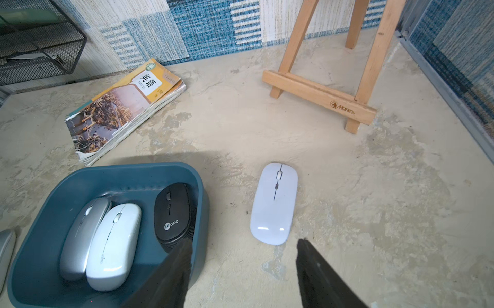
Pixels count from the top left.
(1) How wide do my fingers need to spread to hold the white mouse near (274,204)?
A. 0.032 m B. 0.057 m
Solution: B
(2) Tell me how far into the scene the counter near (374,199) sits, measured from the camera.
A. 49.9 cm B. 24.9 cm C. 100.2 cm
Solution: B
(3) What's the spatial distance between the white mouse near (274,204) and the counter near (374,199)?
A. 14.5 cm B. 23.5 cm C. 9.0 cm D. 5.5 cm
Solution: A
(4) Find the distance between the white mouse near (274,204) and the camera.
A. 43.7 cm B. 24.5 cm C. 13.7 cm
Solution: B
